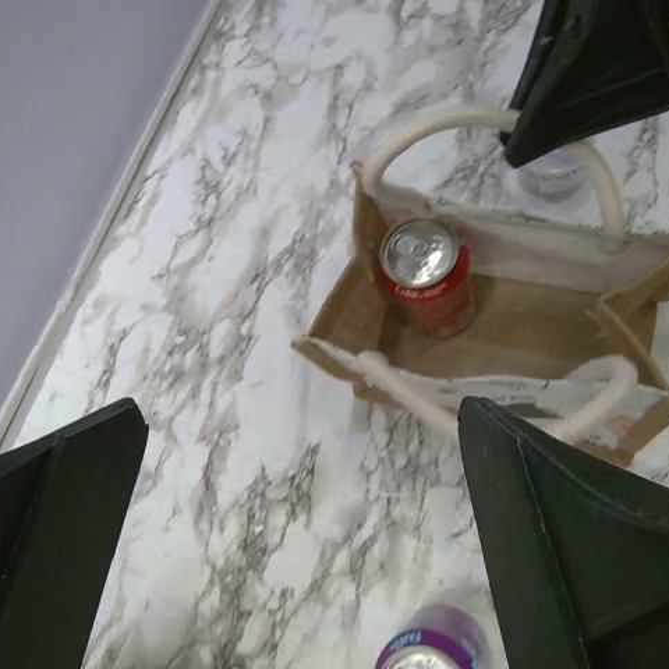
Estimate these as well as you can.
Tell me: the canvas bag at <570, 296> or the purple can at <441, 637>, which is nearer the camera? the purple can
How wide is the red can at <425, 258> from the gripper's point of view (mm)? approximately 60 millimeters
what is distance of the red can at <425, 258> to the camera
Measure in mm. approximately 374 millimeters
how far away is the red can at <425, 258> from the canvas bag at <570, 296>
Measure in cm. approximately 15.2 centimeters
